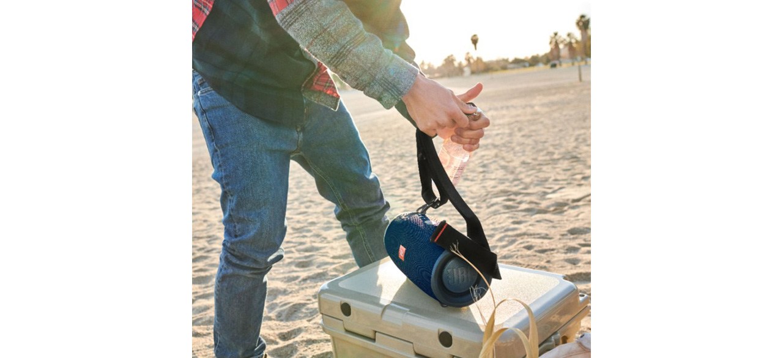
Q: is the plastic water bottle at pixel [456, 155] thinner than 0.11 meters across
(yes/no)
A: yes
